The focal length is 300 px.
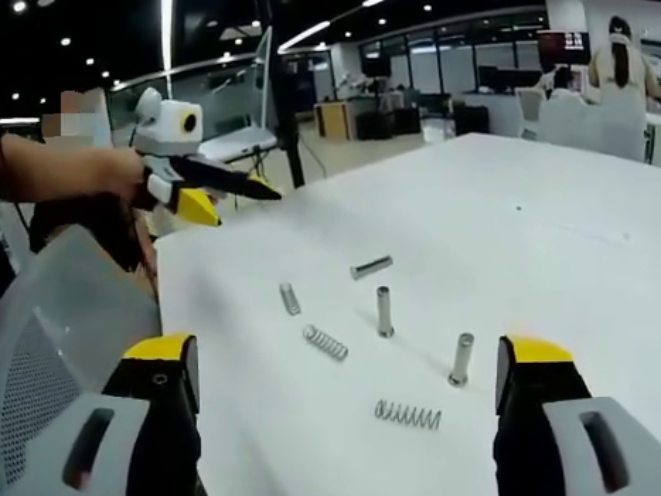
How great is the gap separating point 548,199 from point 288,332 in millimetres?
535

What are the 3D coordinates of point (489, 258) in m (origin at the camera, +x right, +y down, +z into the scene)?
(0.215, 0.020, 0.368)

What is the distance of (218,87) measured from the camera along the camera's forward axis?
4.747 metres

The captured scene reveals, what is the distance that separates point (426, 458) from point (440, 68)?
226.38 inches

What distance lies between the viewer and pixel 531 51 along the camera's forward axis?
308.5 centimetres

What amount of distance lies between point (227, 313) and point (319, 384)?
0.544ft

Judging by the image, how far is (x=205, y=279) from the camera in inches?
17.35

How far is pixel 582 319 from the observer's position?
22.9 cm

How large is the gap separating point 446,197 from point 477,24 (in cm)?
517.6

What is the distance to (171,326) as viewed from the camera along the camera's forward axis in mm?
346

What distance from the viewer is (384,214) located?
54.7cm

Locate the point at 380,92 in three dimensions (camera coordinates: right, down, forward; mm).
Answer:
(880, -2729, 4744)

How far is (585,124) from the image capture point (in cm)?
73.8

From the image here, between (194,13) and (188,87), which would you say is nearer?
(194,13)

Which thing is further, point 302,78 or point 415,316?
point 302,78

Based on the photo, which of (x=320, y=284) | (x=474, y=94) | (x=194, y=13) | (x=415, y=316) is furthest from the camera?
(x=474, y=94)

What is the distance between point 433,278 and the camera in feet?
1.176
